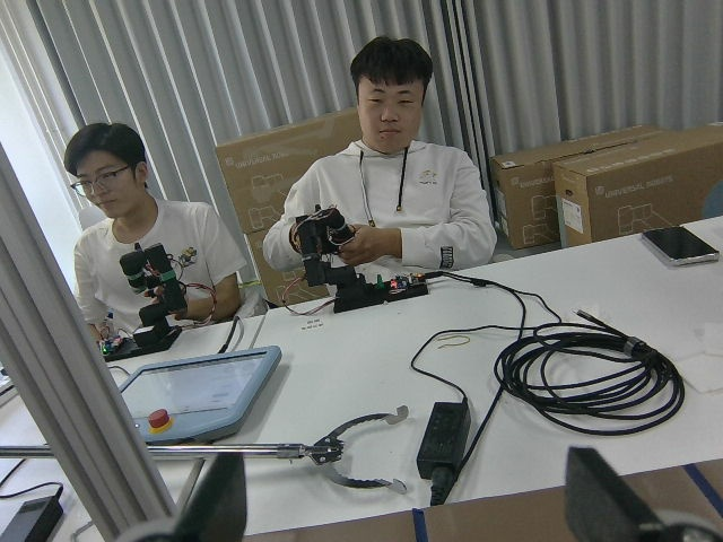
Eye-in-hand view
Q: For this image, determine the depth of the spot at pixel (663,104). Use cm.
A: Its depth is about 307 cm.
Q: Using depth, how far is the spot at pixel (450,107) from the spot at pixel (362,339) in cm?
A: Around 244 cm.
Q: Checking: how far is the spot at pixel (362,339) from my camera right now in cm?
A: Approximately 94 cm.
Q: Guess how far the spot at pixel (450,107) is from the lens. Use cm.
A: About 307 cm.
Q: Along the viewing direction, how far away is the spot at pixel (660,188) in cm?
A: Somewhere near 243 cm.
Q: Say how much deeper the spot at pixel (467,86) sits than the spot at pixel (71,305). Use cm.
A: by 263 cm
